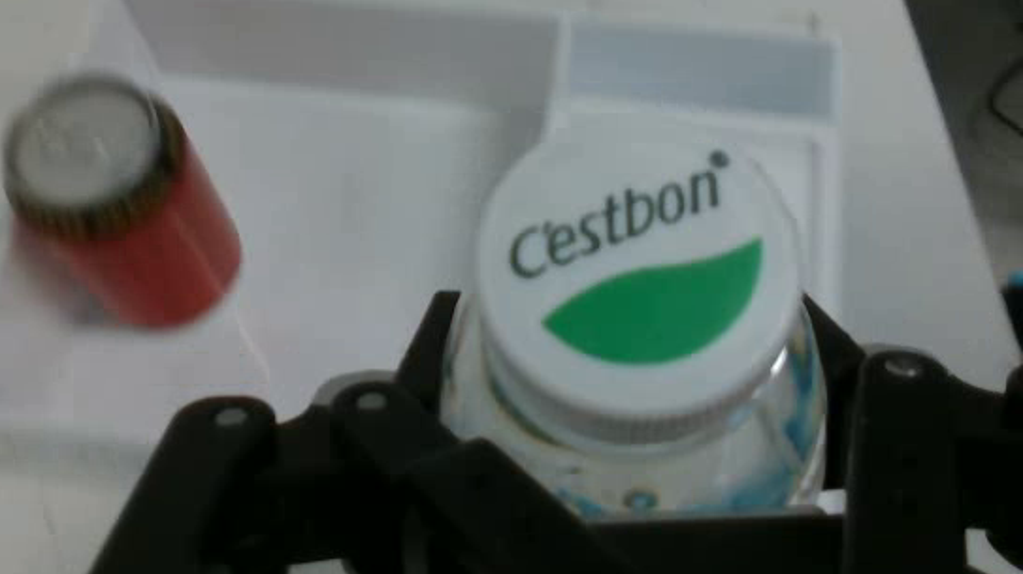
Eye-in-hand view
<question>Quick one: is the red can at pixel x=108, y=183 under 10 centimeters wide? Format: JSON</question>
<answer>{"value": true}</answer>
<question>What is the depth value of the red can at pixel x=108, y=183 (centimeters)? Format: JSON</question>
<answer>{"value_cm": 36.9}</answer>
